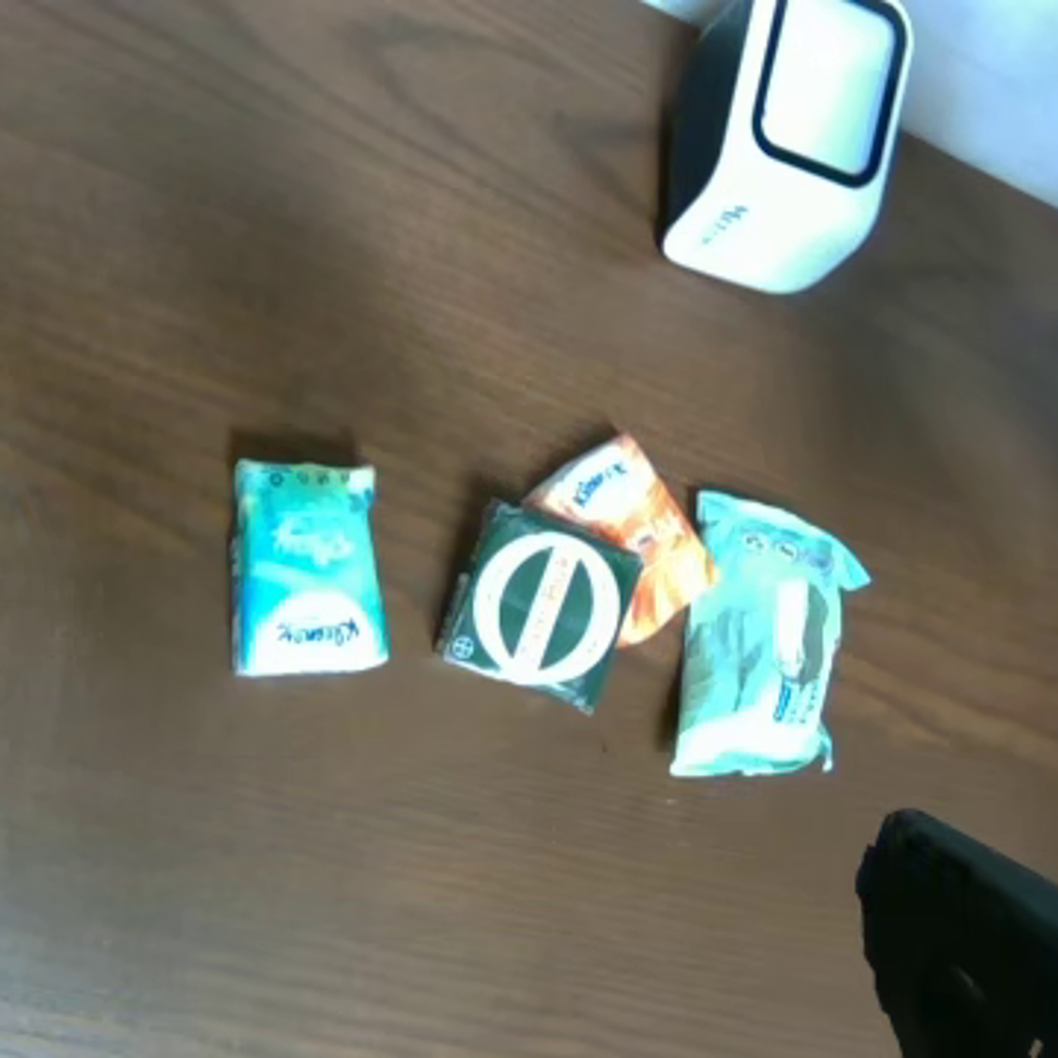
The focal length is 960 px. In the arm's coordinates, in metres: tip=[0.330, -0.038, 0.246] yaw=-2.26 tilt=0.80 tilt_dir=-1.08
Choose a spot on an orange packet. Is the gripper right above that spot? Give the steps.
Orange packet: at (603, 495)
Spot straight below the gripper: (113, 812)
Gap right in the picture ≈ 0.179 m
Gap up in the picture ≈ 0.126 m
Picture right, in the arm's axes = (cos(yaw), sin(yaw)) = (cos(-2.26), sin(-2.26)) = (-0.636, -0.772)
Picture up, in the arm's axes = (-sin(yaw), cos(yaw)) = (0.772, -0.636)
Move = gap right · picture right + gap up · picture up = 0.179 · (-0.636, -0.772) + 0.126 · (0.772, -0.636) = (-0.017, -0.218) m
Target = tip + move = (0.330, -0.038) + (-0.017, -0.218) = (0.313, -0.256) m
Length of the move = √((-0.017)² + (-0.218)²) = 0.219 m
Lined up (within 0.02 m)? 0.219 ≥ 0.02, so no
